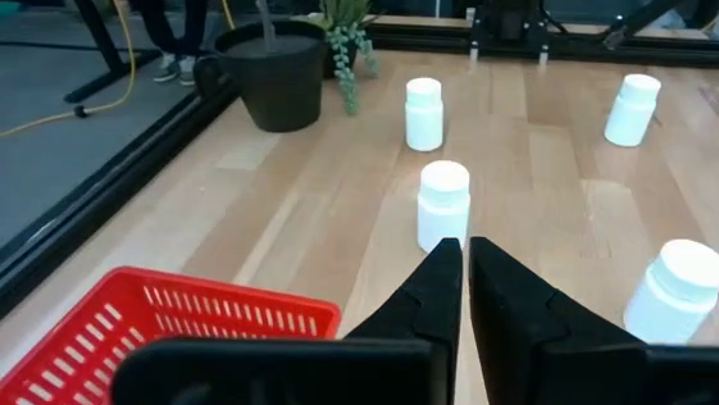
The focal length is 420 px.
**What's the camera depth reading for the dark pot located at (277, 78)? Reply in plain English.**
Approximately 0.425 m.

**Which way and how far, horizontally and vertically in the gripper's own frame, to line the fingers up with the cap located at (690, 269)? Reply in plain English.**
The alignment correction needed for the cap located at (690, 269) in gripper coordinates is 0.144 m to the right and 0.068 m down.

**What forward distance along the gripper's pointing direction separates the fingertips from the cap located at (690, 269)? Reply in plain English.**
I'd say 0.104 m.

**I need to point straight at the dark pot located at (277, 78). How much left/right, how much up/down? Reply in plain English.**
Approximately 0.152 m to the left and 0.013 m up.

